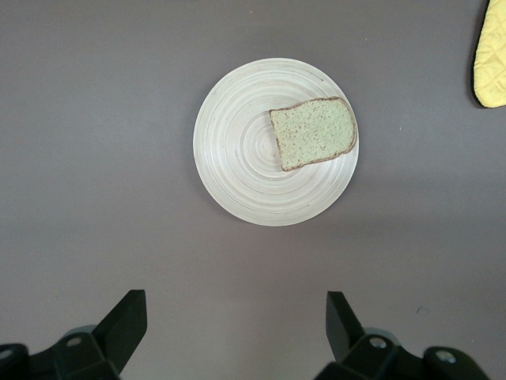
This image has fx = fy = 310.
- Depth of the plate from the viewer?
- ~0.588 m
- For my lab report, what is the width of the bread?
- ~0.141 m
